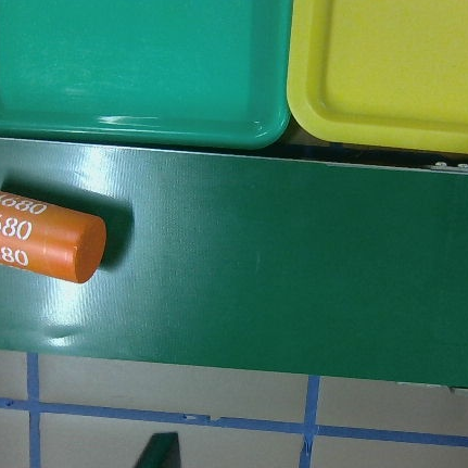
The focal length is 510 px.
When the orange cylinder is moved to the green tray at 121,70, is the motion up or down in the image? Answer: up
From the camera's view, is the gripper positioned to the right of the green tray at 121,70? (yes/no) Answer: Yes
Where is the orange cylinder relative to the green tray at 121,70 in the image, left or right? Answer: left
